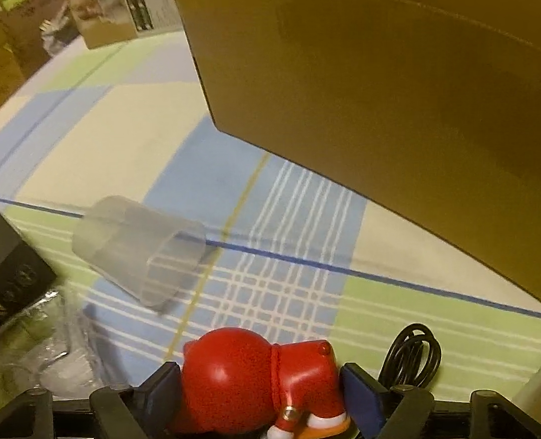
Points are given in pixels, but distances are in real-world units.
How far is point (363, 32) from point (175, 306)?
169mm

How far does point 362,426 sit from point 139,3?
516mm

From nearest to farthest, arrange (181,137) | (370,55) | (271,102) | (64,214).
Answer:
(370,55)
(271,102)
(64,214)
(181,137)

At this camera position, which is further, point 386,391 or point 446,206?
point 446,206

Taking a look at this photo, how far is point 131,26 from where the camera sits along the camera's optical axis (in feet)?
1.458

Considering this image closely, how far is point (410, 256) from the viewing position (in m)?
0.200

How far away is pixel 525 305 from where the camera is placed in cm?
17.1

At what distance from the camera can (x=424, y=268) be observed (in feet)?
0.636

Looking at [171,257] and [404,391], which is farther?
[171,257]

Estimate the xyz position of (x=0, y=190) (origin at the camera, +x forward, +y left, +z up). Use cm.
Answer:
(29.8, 26.2, 4.0)

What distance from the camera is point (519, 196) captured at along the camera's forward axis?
14.3 centimetres

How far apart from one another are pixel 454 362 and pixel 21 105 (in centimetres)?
54.6

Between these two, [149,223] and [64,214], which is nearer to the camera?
[149,223]

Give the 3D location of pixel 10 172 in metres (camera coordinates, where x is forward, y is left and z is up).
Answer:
(0.313, 0.262, 0.059)

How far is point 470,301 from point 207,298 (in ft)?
0.475

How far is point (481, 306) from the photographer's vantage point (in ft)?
0.575

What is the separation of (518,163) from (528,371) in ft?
0.348

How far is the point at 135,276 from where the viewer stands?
186mm

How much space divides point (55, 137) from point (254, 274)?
0.274 m

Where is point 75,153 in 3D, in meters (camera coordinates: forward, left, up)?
(0.307, 0.177, 0.067)

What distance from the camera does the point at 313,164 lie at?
24.1cm

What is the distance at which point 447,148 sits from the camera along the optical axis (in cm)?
15.8

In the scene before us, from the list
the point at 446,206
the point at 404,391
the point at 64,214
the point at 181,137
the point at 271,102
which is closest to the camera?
the point at 404,391
